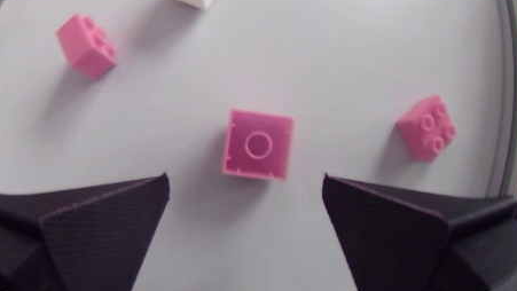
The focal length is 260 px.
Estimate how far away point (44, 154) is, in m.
0.144
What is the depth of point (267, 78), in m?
0.151
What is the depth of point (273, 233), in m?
0.140
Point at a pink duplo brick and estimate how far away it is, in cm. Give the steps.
Pixel: (259, 132)
Opposite edges: (253, 178), (262, 113)
Apparent span = √((262 - 253)² + (178 - 113)²) = 66 px
True span ≈ 3.2 cm
Depth = focal length · true span / apparent span = 260 · 3.2 / 66 = 12.6 cm
